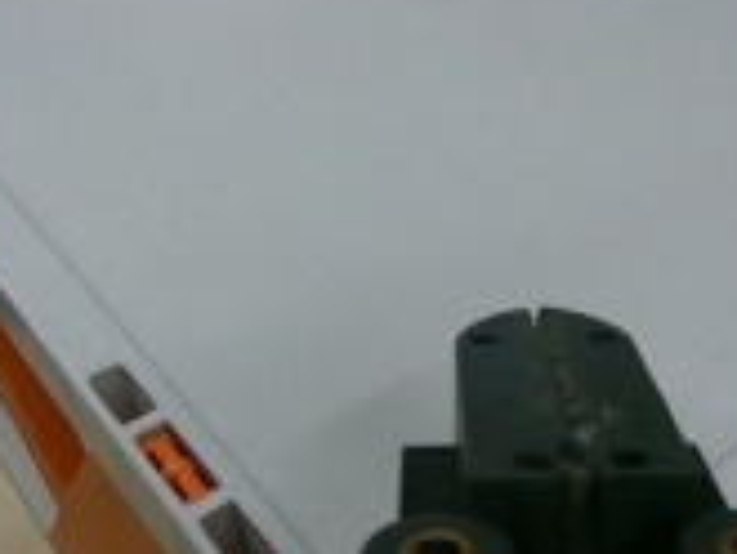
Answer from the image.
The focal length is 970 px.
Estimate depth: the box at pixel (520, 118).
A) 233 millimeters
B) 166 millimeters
B)
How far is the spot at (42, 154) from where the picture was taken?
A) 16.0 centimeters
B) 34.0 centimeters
A)
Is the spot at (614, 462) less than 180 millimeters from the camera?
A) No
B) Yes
B)
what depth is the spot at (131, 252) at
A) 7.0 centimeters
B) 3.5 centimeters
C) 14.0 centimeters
C)
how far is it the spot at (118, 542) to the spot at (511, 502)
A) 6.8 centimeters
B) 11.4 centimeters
B)
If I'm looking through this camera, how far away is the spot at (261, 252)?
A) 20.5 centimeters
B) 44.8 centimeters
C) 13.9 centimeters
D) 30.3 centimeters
C)
